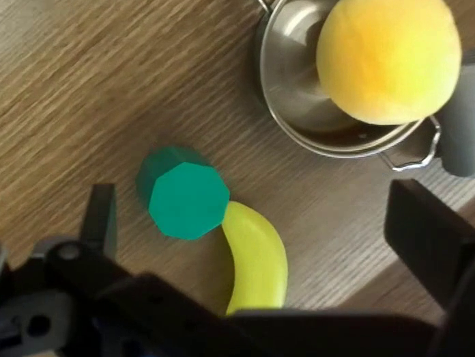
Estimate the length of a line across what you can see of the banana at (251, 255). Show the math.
True size ≈ 3.0 cm
Opposite edges: (232, 257), (286, 254)
Size in pixels = √((286 - 232)² + (257 - 254)²) = 54 px
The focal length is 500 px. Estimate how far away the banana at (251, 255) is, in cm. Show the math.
Distance = focal length × true size / size in pixels = 500 × 3.0 / 54 = 27.8 cm
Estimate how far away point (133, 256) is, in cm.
29.8
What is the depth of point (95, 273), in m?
0.107
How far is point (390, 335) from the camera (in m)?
0.092
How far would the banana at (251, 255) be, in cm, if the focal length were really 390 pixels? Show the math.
Distance = focal length × true size / size in pixels = 390 × 3.0 / 54 = 21.7 cm
